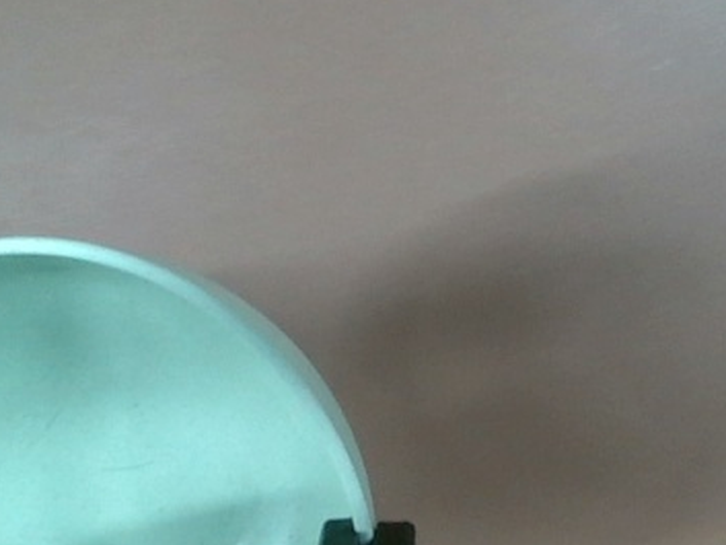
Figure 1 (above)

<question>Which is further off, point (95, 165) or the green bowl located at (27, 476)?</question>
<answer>I'd go with point (95, 165).</answer>
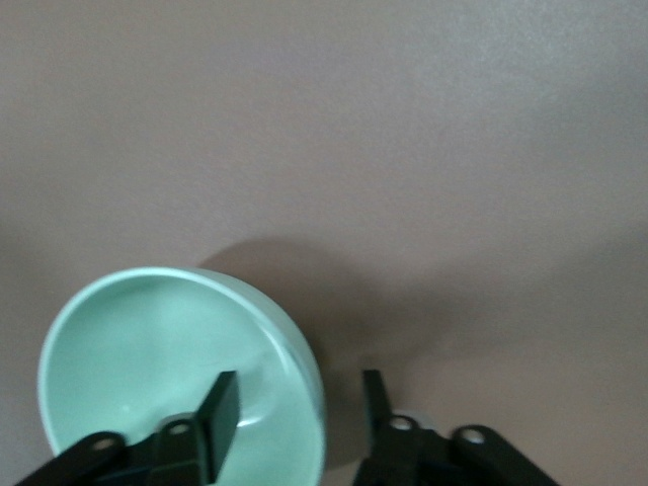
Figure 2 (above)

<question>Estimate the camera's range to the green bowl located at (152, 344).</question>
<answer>It's 7.4 inches away.</answer>
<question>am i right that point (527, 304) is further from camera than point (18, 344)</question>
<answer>No</answer>
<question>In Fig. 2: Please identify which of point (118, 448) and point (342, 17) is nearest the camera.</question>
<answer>Should be point (118, 448).</answer>
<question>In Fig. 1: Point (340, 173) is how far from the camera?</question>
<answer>Around 11.3 inches.</answer>
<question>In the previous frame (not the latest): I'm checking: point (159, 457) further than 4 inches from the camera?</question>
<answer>Yes</answer>
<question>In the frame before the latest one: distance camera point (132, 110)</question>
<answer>I'd estimate 11.9 inches.</answer>
